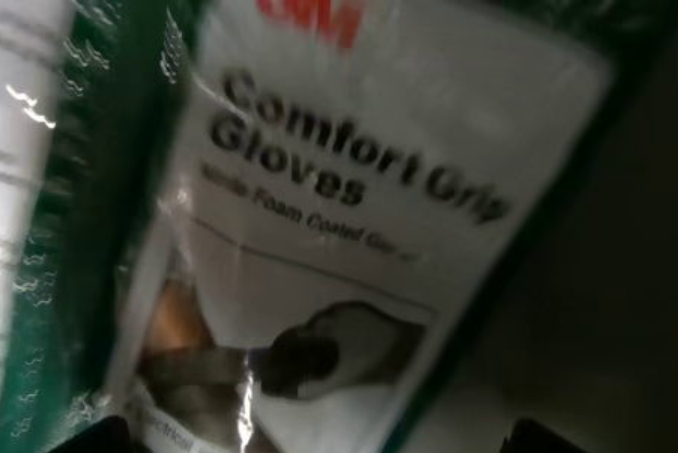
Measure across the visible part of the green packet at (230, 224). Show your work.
Real size ≈ 9.2 cm
Edge pixels: (43, 183), (503, 285)
Size in pixels = sqrt((503 - 43)^2 + (285 - 183)^2) = 471 px
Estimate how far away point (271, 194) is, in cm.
9.0
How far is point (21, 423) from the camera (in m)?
0.107
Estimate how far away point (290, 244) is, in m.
0.093
